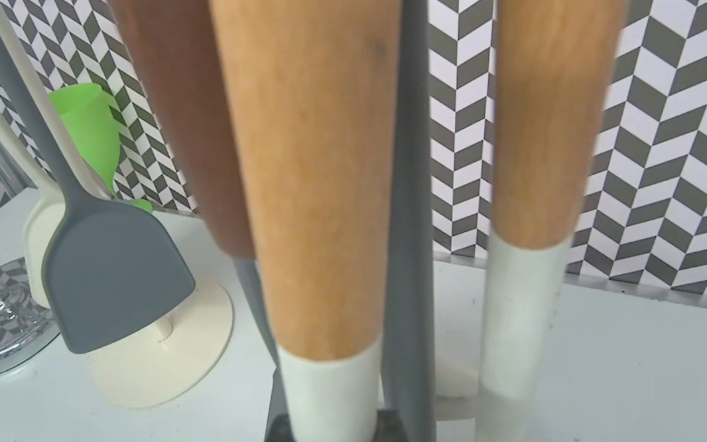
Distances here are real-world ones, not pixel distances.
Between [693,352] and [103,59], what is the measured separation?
61.8cm

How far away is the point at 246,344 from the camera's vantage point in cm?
42.1

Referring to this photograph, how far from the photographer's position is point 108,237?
309mm

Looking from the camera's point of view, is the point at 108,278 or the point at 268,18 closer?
the point at 268,18

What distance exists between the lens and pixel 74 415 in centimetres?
37.5

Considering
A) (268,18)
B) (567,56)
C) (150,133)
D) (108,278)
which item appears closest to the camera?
(268,18)

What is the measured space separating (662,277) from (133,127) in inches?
22.16

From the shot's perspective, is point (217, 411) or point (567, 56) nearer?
point (567, 56)

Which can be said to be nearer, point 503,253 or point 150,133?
point 503,253

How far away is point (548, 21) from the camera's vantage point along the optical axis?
61 millimetres

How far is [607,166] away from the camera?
385mm

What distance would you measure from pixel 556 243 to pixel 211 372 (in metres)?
0.377

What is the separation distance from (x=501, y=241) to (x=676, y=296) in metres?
0.440

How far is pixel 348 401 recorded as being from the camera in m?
0.072

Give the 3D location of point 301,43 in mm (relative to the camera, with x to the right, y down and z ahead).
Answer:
(-5, -16, 41)

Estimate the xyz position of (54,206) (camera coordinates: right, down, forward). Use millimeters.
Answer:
(-208, -9, 286)

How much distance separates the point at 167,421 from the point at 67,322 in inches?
4.75

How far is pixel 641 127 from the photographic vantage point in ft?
1.170

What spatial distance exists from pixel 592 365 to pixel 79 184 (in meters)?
0.422

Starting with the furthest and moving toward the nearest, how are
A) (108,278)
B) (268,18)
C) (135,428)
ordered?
(135,428), (108,278), (268,18)

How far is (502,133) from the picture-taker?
0.073m

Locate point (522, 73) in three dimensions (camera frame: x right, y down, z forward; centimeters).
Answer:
(2.4, -2.0, 6.6)

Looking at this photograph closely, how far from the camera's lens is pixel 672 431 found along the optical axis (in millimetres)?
370
